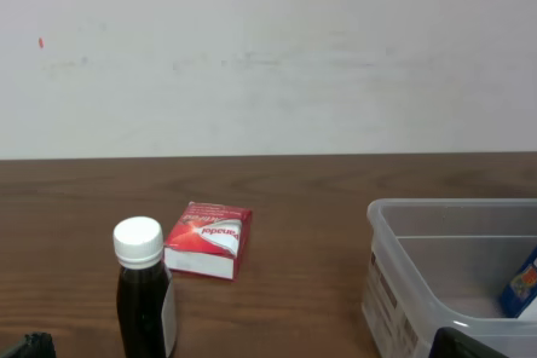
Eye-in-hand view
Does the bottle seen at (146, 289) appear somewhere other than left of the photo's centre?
No

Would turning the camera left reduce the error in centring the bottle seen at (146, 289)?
Yes

